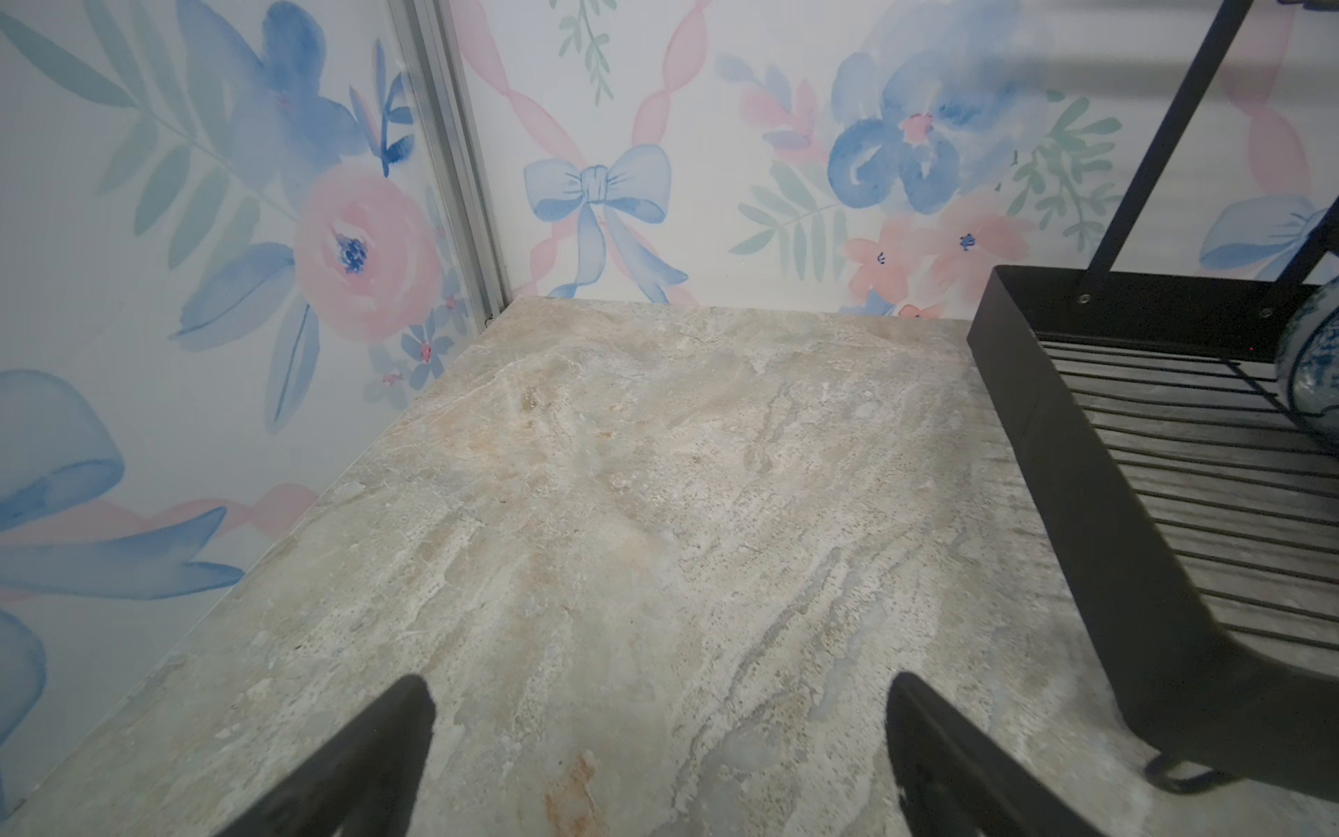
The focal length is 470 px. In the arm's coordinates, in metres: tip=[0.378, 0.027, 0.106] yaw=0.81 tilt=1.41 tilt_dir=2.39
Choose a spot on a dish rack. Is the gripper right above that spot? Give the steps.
Dish rack: pixel (1183, 483)
Going straight down, the gripper lands: below the image
Error right in the image ≈ 0.296 m
Error up in the image ≈ 0.148 m
Image right, in the arm's axes = (cos(yaw), sin(yaw)) = (cos(0.81), sin(0.81)) = (0.689, 0.724)
Image up, in the arm's axes = (-sin(yaw), cos(yaw)) = (-0.724, 0.689)
Move = error right * image right + error up * image up = 0.296 * (0.689, 0.724) + 0.148 * (-0.724, 0.689) = (0.097, 0.316) m
Target = tip + move = (0.378, 0.027) + (0.097, 0.316) = (0.475, 0.343) m
Length of the move = sqrt(0.097^2 + 0.316^2) = 0.331 m
Lined up (within 0.02 m)? 0.331 >= 0.02, so no
